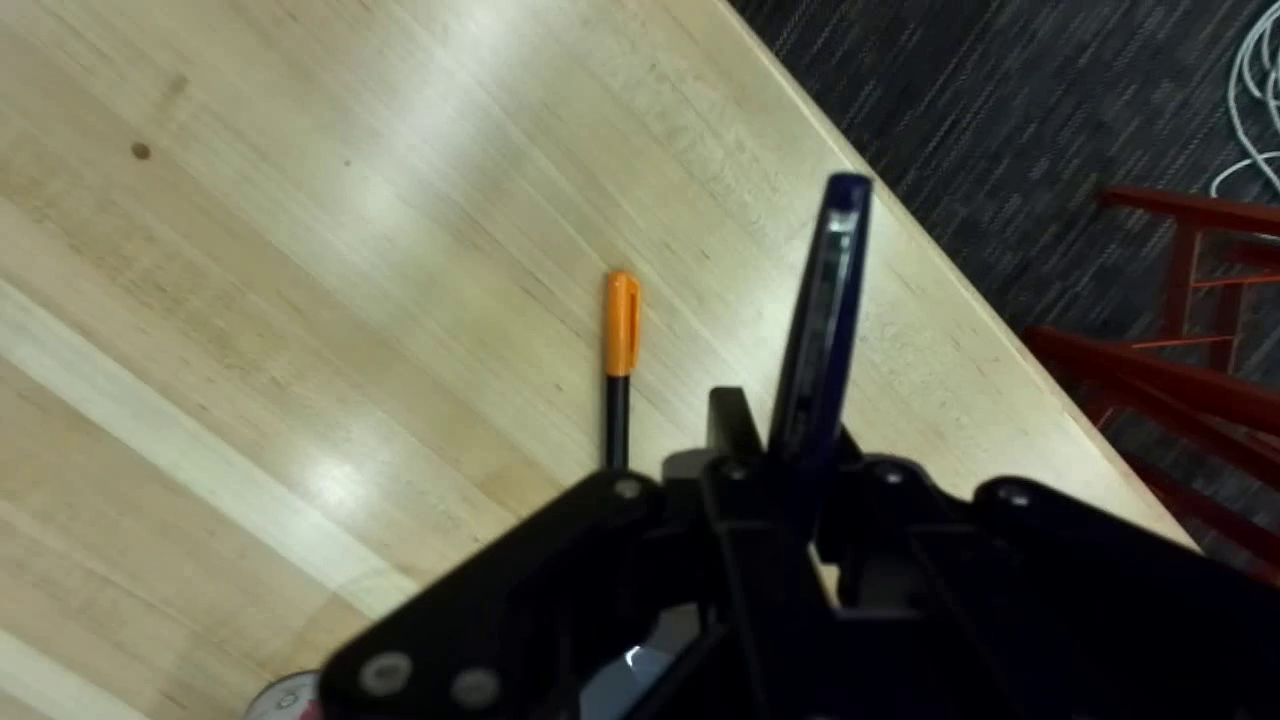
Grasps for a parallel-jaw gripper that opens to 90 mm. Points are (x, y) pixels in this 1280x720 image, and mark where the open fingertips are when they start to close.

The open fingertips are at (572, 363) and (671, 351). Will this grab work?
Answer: Yes

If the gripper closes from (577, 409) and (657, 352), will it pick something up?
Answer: No

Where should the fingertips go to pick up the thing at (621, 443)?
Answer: [[575, 362], [660, 368]]

